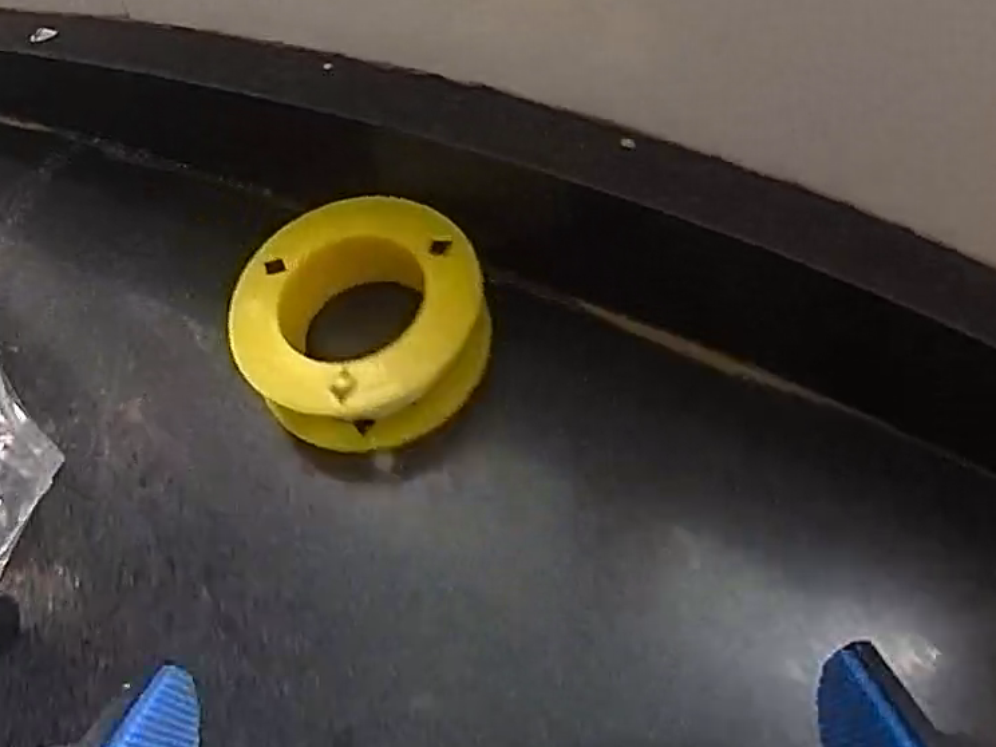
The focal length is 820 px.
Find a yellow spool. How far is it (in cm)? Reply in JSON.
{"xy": [384, 399], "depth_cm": 16.2}
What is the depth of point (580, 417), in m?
0.178
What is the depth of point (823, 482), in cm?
16.6
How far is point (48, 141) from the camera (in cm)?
24.0
